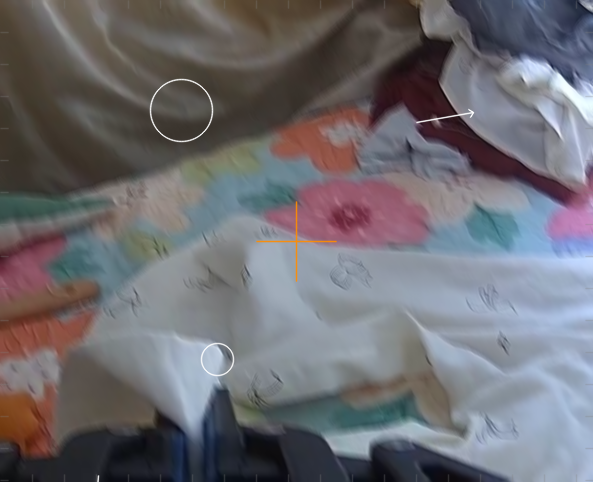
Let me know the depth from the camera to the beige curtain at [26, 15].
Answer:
67.9 cm
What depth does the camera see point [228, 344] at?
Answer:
42.0 cm
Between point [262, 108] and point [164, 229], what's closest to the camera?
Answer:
point [164, 229]
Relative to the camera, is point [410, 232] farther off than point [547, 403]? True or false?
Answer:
true
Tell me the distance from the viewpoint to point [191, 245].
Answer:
52.1 cm
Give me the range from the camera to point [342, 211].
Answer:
59.7 cm
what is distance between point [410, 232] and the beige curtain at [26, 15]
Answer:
55.8 cm
